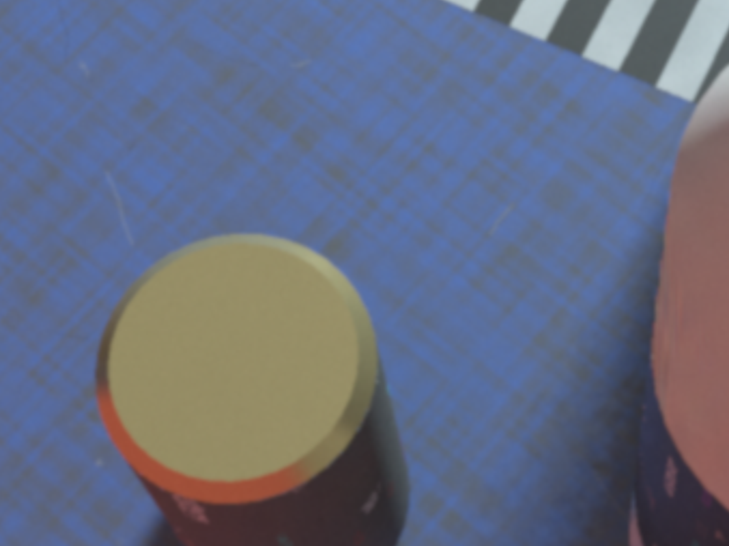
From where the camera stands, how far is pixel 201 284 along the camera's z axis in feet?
1.575

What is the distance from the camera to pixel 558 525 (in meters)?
0.576

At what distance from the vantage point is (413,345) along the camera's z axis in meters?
0.599

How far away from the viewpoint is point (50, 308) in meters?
0.614

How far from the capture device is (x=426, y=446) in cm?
58.8

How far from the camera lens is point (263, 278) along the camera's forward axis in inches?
18.87

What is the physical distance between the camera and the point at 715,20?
0.630 m
